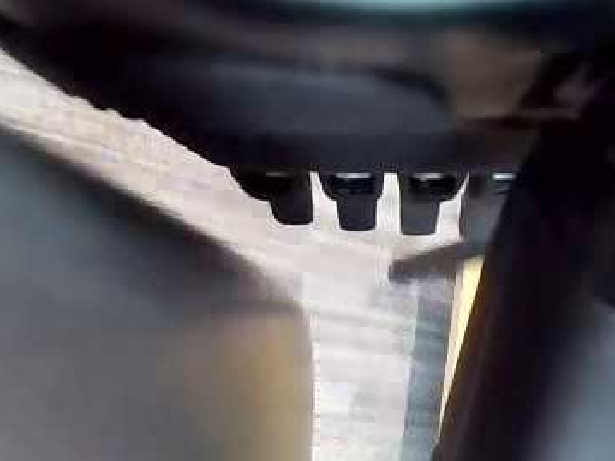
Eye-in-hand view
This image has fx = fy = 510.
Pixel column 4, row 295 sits seventy-one millimetres from the camera.
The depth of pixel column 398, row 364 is five hundred forty-six millimetres.
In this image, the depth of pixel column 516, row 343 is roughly thirty-eight millimetres.
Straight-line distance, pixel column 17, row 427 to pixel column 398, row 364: five hundred fifteen millimetres.
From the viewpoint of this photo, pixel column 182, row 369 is eighty-five millimetres away.
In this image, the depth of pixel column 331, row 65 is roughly forty-four millimetres.
